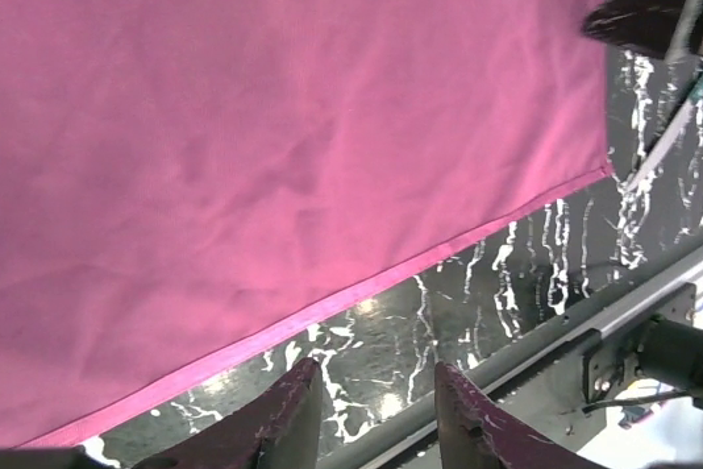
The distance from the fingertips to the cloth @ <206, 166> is 14.9 centimetres.
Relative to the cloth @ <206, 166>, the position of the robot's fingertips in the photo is lower.
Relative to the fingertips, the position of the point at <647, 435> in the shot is lower.
